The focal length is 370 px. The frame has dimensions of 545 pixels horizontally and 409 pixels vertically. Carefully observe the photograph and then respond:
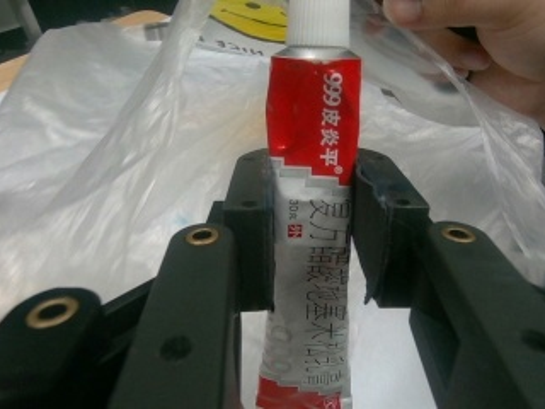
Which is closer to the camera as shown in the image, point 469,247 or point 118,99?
point 469,247

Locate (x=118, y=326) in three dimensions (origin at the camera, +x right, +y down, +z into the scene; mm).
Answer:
(-28, 22, 69)

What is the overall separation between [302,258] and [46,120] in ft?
1.063

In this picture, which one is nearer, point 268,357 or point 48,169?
point 268,357

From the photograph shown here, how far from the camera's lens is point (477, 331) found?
54 millimetres

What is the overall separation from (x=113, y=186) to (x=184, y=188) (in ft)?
0.186

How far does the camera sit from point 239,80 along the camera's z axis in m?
0.399

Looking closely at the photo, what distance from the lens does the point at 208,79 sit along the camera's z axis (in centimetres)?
39.6

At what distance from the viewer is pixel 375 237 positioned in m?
0.086

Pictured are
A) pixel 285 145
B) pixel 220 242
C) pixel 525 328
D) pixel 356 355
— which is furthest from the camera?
pixel 356 355

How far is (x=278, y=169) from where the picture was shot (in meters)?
0.099

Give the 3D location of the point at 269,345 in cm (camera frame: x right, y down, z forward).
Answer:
(-0.1, 4.2, 11.1)

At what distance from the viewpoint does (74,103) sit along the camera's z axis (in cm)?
34.0

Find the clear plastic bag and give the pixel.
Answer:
[84,171]

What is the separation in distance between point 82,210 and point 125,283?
7.7cm

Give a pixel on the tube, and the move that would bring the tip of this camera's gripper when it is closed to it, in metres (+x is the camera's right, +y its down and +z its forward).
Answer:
[310, 128], offset (0.000, -0.015, -0.011)

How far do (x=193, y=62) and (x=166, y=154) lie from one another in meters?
0.143

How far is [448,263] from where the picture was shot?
6.7 cm

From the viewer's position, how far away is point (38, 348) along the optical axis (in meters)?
0.055
